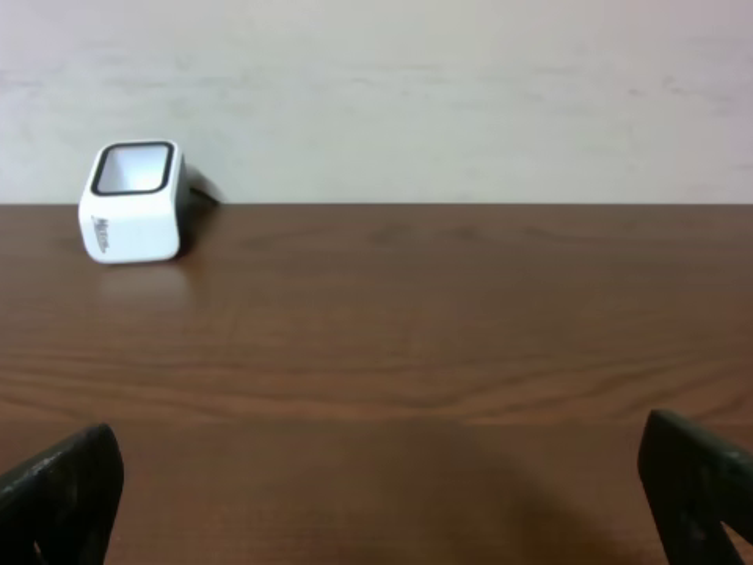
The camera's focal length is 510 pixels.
**Question:** Along the approach direction, how far is the scanner at (135, 200) past the fingertips? In cm, please. Format: JSON
**Answer:** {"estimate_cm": 37.9}

**Question:** Must the jaws be moved left so they line up with the scanner at (135, 200)? Format: JSON
**Answer:** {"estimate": true}

